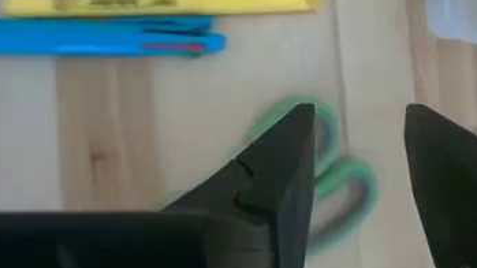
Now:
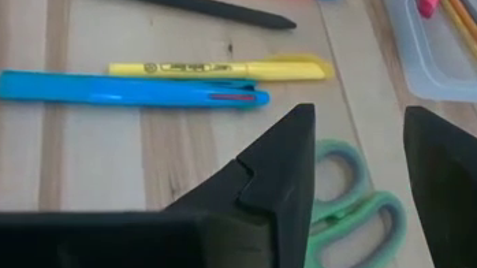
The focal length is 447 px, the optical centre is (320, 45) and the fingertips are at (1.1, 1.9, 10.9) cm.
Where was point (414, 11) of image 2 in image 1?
out of view
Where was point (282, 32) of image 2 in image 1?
out of view
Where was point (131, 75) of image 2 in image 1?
[37, 16]
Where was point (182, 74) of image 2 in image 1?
[106, 12]
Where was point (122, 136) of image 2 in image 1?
[31, 92]
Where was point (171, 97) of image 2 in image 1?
[95, 45]
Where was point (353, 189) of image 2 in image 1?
[322, 158]
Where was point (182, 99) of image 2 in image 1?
[110, 47]
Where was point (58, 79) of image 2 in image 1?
out of view
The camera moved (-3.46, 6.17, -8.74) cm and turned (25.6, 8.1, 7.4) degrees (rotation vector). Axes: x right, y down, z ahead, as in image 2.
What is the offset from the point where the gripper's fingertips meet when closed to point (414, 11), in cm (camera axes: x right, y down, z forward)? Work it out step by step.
Same point in image 1: out of view, so can't triangulate
Depth by eye ≈ 33.0 cm
Right of the camera = (x − centre x) × depth / focal length = (414 − 320) × 33.0 / 447 = 6.9 cm
Down from the camera = (y − centre y) × depth / focal length = (11 − 45) × 33.0 / 447 = -2.5 cm
From the fingertips = (right, down, depth) − fingertips = (6.9, -2.5, 33.0) − (1.1, 1.9, 10.9) = (5.8, -4.4, 22.1) cm
Between the fingers? no
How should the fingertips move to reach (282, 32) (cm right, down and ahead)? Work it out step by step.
Same point in image 1: out of view, so can't triangulate
Depth by eye ≈ 30.7 cm
Right of the camera = (x − centre x) × depth / focal length = (282 − 320) × 30.7 / 447 = -2.6 cm
Down from the camera = (y − centre y) × depth / focal length = (32 − 45) × 30.7 / 447 = -0.9 cm
From the fingertips = (right, down, depth) − fingertips = (-2.6, -0.9, 30.7) − (1.1, 1.9, 10.9) = (-3.7, -2.8, 19.8) cm
Between the fingers? no
